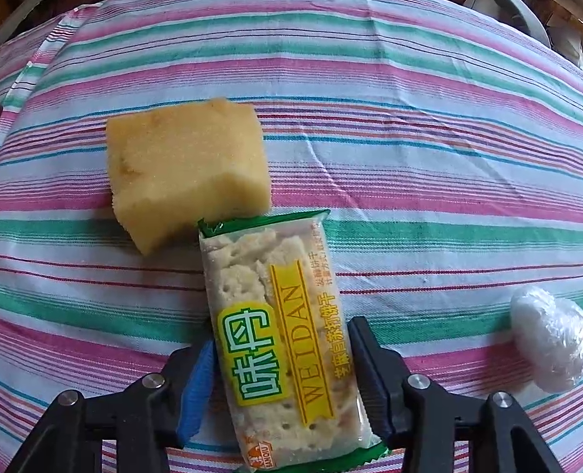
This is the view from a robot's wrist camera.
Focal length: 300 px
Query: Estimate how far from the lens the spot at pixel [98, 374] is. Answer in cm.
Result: 10.6 centimetres
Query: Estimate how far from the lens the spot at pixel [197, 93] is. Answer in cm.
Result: 16.1 centimetres
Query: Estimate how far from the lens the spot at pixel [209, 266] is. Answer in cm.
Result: 10.9 centimetres
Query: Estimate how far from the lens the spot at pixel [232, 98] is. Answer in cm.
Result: 16.0 centimetres
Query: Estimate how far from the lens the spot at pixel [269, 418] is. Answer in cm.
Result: 9.0 centimetres
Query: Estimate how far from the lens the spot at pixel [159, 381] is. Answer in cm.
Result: 7.3 centimetres
